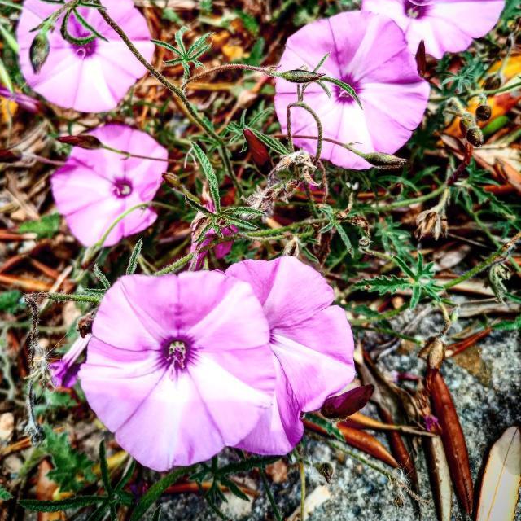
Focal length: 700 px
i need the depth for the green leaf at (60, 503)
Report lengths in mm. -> 153 millimetres
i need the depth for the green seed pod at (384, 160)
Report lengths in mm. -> 150 millimetres
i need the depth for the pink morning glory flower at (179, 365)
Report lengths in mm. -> 148 millimetres
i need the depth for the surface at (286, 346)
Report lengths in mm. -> 153 millimetres
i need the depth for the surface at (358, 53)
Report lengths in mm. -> 169 millimetres
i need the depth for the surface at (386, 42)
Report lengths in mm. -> 166 millimetres
